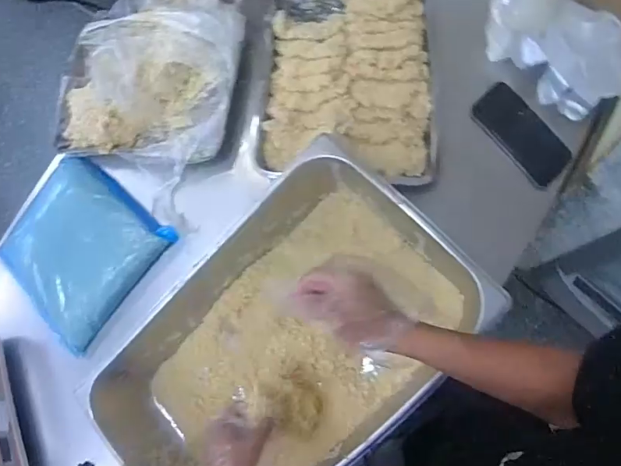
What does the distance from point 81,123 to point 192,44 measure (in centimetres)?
24.6

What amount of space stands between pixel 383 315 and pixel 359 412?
21.6cm

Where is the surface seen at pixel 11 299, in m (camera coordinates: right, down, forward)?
(-0.551, 0.136, 0.767)

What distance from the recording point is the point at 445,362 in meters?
0.472

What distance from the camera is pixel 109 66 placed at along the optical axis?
740 mm

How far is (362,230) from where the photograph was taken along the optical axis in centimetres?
69.8

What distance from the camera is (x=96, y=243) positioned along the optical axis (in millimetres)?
752

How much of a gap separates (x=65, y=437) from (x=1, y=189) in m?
1.452

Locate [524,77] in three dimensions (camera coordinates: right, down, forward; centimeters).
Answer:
(34.6, -23.3, 67.8)

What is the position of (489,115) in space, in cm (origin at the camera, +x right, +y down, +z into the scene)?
(28.1, -17.3, 68.9)

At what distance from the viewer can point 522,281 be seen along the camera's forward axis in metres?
1.371

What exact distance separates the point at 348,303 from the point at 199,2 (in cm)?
63.9

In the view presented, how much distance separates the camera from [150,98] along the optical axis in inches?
30.53

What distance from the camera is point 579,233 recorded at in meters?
0.832

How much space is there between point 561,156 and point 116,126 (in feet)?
2.367

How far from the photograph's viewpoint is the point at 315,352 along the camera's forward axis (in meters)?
0.672

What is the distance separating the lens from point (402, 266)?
667mm

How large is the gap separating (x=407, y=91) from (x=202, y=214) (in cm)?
38.1
